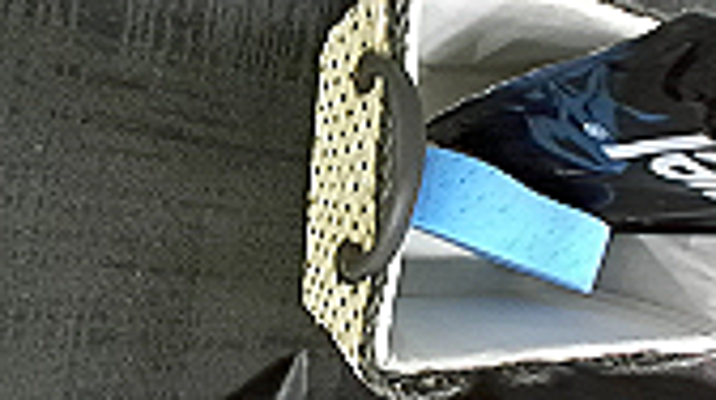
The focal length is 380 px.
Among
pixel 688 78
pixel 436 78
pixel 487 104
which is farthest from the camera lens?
pixel 436 78

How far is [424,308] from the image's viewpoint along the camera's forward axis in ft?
1.21

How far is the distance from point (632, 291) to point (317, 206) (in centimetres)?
37.3

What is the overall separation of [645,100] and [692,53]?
1.48 inches

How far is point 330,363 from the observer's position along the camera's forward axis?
16.35 inches

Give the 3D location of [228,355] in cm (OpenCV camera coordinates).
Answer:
(-12.3, 14.3, 37.5)

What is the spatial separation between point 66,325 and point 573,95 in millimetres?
432

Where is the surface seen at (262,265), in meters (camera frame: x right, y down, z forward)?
(-0.090, 0.055, 0.381)

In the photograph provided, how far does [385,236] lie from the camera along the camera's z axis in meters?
0.20

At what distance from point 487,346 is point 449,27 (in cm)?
25.9

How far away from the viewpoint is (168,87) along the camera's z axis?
34.0 centimetres

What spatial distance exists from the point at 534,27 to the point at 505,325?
25.2 cm

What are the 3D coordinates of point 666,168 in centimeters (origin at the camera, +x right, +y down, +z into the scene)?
(22.1, -3.0, 26.6)

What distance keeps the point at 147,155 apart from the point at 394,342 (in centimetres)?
26.4

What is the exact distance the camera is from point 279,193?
38.2 centimetres

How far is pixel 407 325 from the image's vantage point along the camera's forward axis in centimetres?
31.0

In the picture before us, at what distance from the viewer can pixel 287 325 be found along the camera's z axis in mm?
395

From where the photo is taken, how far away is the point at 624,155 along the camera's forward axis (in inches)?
10.88

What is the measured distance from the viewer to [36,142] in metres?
0.31

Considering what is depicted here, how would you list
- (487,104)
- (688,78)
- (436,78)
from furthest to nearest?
(436,78), (487,104), (688,78)

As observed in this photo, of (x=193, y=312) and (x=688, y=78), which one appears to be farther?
(x=193, y=312)

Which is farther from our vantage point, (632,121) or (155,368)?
(155,368)
